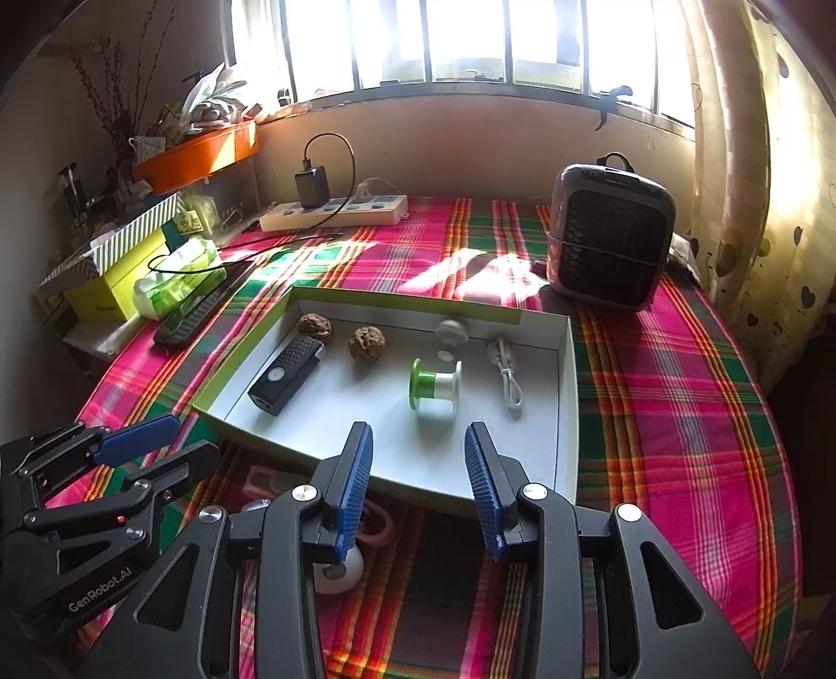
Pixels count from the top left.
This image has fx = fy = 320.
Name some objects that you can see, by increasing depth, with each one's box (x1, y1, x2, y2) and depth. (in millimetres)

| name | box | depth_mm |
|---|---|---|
| shallow green white box | [193, 286, 578, 508] | 190 |
| green and white spool | [409, 359, 462, 411] | 199 |
| black remote control | [248, 335, 324, 416] | 214 |
| black portable speaker | [547, 153, 676, 311] | 227 |
| white cable | [486, 337, 524, 409] | 229 |
| orange plastic basket | [133, 121, 259, 195] | 381 |
| white power strip | [260, 195, 408, 231] | 436 |
| black power adapter | [295, 158, 331, 208] | 452 |
| white cable | [354, 177, 401, 203] | 464 |

